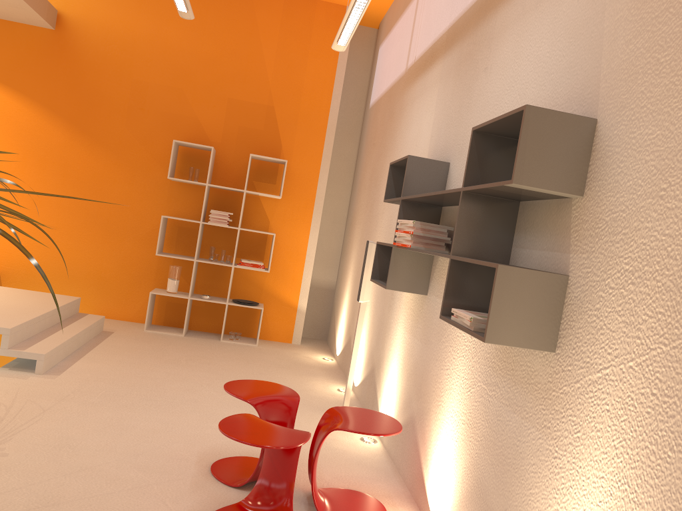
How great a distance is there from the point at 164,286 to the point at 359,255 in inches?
88.4

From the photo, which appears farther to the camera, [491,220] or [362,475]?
[362,475]

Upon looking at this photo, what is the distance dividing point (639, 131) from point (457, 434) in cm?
156

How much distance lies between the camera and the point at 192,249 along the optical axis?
6521 millimetres

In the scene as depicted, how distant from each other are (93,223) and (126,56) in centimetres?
181

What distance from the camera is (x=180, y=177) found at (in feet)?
21.2

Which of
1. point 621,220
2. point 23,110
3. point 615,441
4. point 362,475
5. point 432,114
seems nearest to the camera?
point 615,441

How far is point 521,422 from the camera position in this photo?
213cm

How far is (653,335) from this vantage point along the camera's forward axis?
5.00 ft

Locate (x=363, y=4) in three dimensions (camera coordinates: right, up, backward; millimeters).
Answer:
(143, 1615, -3793)

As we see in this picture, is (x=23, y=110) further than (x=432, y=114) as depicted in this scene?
Yes

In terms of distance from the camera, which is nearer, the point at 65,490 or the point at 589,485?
the point at 589,485

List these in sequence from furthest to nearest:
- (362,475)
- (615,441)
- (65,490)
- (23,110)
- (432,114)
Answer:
(23,110) → (432,114) → (362,475) → (65,490) → (615,441)

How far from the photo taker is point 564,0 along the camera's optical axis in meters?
2.32

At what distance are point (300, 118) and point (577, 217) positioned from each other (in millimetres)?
4987

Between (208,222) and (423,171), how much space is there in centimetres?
329

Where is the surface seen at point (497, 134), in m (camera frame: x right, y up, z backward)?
(0.63, 0.49, -2.37)

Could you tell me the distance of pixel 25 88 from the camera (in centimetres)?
619

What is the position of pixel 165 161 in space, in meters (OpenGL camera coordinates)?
(-1.91, 1.03, -6.43)

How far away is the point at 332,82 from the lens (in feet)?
21.7

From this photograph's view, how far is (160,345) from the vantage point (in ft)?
18.4

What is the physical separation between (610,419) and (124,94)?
6.01 meters

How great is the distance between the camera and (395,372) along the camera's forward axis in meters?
3.89
